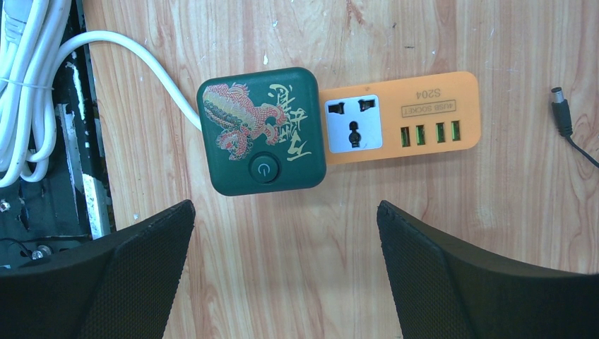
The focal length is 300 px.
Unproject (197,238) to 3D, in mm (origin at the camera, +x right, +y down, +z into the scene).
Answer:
(-81, 57, 247)

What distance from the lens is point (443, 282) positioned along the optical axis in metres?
0.08

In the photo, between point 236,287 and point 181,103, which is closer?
point 181,103

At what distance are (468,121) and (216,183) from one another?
156 millimetres

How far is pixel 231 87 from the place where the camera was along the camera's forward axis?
137 millimetres

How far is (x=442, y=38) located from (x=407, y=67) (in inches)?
1.20

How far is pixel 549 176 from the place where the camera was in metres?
0.22

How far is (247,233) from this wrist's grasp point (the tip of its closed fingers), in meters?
0.10

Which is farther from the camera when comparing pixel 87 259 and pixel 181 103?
pixel 181 103

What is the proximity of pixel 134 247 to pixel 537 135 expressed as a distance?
25.8 centimetres

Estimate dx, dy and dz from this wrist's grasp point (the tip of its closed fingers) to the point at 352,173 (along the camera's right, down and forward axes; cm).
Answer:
(4.8, -1.5, 8.1)

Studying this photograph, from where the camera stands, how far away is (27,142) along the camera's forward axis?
0.22 m

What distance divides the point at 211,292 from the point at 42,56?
21.8 cm

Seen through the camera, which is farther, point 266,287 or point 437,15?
point 266,287

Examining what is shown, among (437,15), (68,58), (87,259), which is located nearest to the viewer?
(87,259)

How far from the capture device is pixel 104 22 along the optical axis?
229 mm

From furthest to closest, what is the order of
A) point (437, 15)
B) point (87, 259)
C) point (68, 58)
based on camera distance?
point (68, 58), point (437, 15), point (87, 259)

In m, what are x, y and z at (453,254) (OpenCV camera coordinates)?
(0.042, 0.023, 0.081)

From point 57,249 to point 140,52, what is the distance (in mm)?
179

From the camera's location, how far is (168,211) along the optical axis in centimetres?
12.4

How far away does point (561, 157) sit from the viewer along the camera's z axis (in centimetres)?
21.6

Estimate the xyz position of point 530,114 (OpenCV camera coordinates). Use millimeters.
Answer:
(166, -38, 213)

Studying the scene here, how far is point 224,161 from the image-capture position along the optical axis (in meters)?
0.14

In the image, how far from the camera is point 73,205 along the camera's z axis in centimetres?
25.3

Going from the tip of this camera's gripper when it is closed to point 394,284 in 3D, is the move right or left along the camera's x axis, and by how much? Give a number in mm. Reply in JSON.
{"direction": "right", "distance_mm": 45}

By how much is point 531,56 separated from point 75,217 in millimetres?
373

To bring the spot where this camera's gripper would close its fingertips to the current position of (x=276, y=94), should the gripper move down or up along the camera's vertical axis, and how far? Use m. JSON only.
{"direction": "up", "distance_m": 0.052}
